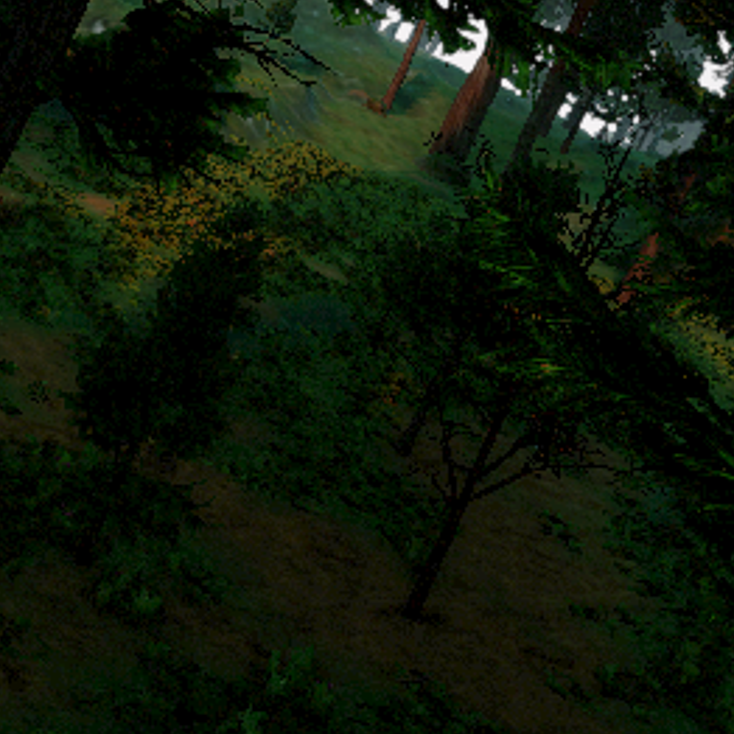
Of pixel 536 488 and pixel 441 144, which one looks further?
pixel 441 144

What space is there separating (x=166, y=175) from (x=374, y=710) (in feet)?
19.2

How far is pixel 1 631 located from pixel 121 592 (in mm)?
1768

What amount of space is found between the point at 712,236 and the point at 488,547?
91.3 ft

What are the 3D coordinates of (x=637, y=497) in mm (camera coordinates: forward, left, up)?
(21111, -5929, -2704)

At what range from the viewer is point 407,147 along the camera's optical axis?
47890 millimetres

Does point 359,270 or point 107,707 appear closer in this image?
point 107,707

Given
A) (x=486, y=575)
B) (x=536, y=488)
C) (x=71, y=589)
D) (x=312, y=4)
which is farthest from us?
(x=312, y=4)

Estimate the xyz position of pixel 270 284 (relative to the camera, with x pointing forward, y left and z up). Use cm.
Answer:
(2184, 240, 211)

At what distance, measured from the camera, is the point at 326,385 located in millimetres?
19281

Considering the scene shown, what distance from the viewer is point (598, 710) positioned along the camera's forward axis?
11953 millimetres

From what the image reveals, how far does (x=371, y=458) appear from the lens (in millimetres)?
17070

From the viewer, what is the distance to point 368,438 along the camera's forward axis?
58.3ft

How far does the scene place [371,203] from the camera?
34.7m

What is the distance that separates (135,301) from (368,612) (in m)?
9.31

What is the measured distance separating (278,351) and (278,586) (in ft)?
28.6

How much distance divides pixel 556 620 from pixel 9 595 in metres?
8.05

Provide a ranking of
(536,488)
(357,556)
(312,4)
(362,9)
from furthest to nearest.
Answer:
(312,4) > (536,488) > (357,556) > (362,9)

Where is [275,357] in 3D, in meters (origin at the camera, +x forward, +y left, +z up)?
(19.28, 1.98, 0.30)

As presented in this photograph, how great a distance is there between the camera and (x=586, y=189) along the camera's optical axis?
168 ft

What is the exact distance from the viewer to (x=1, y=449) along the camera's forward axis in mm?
11346

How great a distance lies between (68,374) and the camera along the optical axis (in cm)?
1522

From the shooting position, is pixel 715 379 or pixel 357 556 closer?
pixel 357 556
